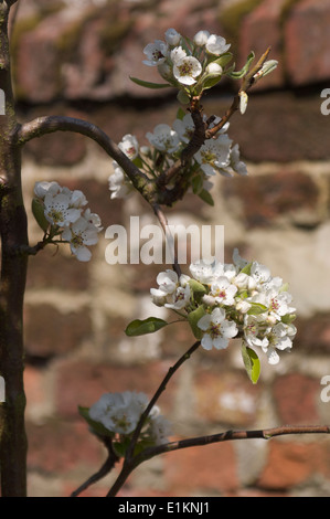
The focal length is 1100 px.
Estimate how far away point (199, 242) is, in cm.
188.6
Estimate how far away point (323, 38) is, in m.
1.75
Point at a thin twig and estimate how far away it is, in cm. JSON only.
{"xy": [168, 236], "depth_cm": 102.5}
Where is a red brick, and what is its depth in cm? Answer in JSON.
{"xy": [106, 381], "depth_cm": 194.4}
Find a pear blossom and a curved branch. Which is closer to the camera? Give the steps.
Pear blossom: pixel (129, 416), depth ≈ 121.9 cm
Curved branch: pixel (87, 131), depth ≈ 102.9 cm
Compare the depths: 102.9 < 121.9
Answer: curved branch
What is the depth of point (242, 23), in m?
1.80
